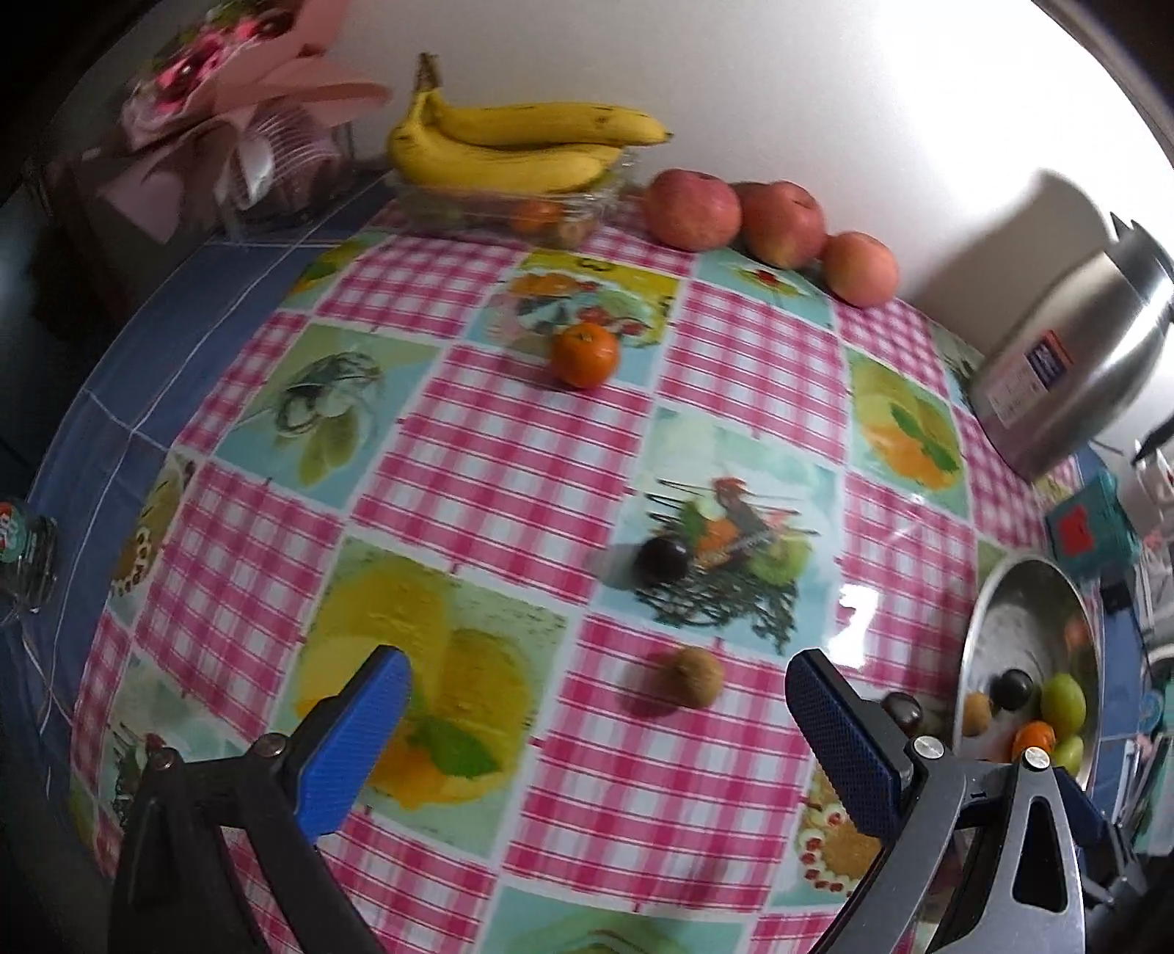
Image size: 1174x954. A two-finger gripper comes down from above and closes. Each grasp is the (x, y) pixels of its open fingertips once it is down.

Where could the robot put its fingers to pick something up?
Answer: [[657, 525], [663, 610]]

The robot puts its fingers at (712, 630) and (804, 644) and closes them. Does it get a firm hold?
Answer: No

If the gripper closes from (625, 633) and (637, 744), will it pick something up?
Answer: No

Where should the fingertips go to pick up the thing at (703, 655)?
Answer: [[676, 626], [693, 733]]

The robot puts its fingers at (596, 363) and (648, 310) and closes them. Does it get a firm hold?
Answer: No

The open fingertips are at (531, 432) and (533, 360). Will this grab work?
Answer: No

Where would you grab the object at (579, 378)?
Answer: [[528, 388], [636, 354]]

